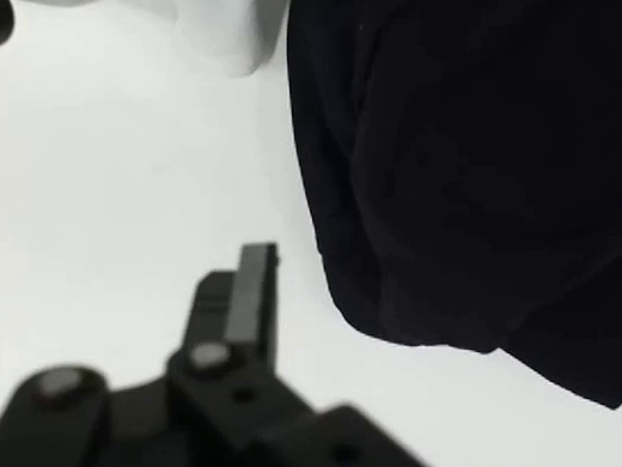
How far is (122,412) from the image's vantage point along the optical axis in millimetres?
116

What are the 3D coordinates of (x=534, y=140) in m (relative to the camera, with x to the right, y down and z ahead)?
(0.083, -0.035, 0.324)

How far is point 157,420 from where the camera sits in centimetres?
11.6

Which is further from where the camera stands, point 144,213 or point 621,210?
point 144,213

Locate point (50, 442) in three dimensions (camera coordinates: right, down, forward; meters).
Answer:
(-0.030, 0.024, 0.102)

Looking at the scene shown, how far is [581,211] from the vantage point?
0.329 meters

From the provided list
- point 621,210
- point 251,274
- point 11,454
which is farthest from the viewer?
point 621,210

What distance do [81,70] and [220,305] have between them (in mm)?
364

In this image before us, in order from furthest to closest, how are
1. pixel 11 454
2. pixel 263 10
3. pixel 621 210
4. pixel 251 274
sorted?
pixel 263 10, pixel 621 210, pixel 251 274, pixel 11 454

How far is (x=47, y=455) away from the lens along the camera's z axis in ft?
0.329

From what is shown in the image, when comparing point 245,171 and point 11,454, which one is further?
point 245,171

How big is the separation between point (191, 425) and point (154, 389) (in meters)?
0.011

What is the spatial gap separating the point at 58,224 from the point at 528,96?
0.327m

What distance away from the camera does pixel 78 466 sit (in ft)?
0.325

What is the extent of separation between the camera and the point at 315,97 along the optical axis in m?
0.371

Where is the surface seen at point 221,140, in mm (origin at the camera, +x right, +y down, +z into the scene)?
(-47, -49, 463)

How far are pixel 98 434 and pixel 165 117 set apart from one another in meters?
0.378

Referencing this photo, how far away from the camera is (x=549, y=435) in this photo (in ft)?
1.484

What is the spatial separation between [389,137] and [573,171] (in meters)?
0.069

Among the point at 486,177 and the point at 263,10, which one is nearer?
the point at 486,177

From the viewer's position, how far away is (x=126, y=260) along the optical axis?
0.533 meters

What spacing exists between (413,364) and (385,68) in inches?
7.76

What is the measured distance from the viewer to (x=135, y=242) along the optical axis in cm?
52.1
